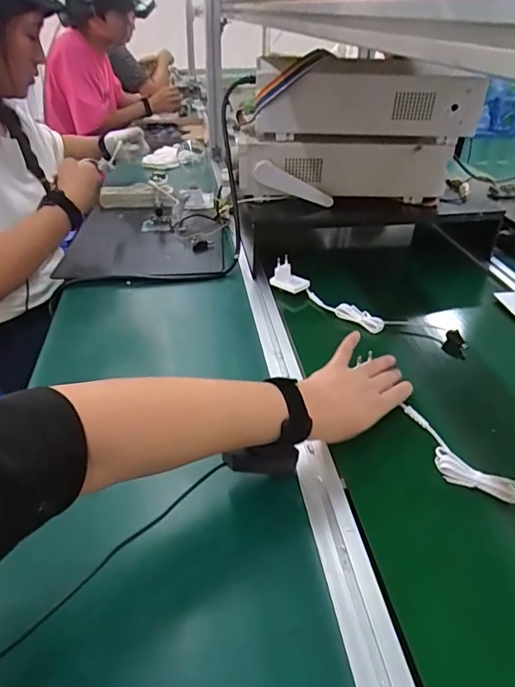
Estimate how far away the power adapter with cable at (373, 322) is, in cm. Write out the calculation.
Edge pixels: (274, 271), (462, 353)
Real size ≈ 31.5 cm
Size in pixels = √((462 - 274)² + (353 - 271)²) = 205 px
Focal length ≈ 480 px
Depth = focal length · real size / size in pixels = 480 · 31.5 / 205 = 73.8 cm
